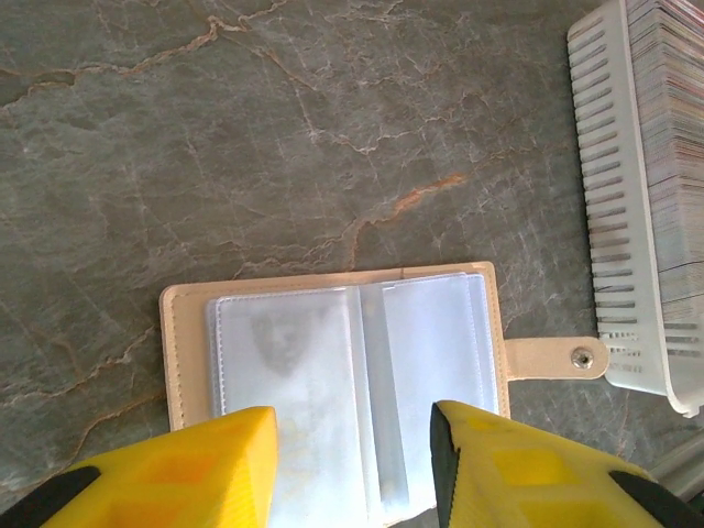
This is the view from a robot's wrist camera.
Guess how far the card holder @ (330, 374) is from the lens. Somewhere near 15.9 centimetres.
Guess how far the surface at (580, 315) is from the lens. Somewhere near 27.2 centimetres.
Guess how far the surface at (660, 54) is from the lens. Somewhere near 24.8 centimetres.
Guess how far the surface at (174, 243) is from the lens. Somewhere near 14.2 centimetres.
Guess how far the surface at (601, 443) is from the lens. Somewhere near 27.0 centimetres.
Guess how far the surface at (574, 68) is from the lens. Somewhere near 29.1 centimetres.
